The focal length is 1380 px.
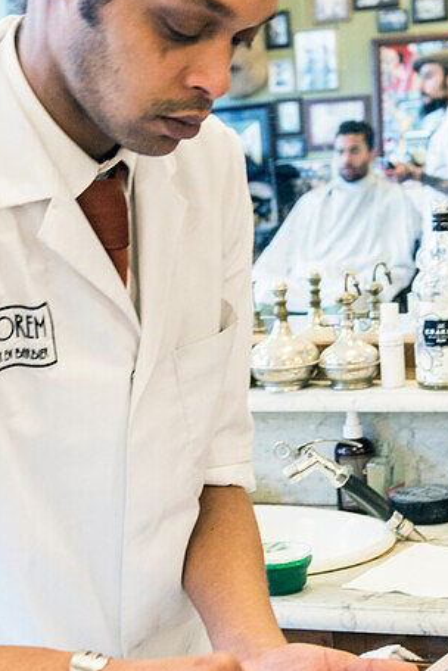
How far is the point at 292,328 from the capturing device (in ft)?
9.08

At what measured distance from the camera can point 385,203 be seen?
2.71m

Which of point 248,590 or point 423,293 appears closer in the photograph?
point 248,590

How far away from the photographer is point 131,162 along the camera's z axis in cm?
163

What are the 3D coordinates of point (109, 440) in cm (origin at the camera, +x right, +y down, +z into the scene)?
(-13, 12, 155)

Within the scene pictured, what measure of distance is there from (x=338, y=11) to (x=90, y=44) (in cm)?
142

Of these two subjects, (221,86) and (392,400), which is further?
(392,400)

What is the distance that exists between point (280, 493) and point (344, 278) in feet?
1.47

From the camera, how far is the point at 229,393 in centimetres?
177

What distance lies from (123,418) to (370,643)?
0.77 meters

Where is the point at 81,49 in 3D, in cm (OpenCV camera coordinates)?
(-14, -28, 138)

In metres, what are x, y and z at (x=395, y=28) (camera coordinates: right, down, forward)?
(0.33, -0.59, 2.65)

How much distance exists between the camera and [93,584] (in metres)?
1.57

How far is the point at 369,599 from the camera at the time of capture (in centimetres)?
211

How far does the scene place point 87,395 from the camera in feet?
5.02

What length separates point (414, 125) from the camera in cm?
267

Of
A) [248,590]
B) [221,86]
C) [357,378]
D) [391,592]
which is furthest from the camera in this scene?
[357,378]

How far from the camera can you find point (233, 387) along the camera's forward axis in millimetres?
1772

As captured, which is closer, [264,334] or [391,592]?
[391,592]

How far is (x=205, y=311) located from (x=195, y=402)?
12cm

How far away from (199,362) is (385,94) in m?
1.15

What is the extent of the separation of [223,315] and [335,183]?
3.36ft

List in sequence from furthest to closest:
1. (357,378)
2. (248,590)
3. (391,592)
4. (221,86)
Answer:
1. (357,378)
2. (391,592)
3. (248,590)
4. (221,86)
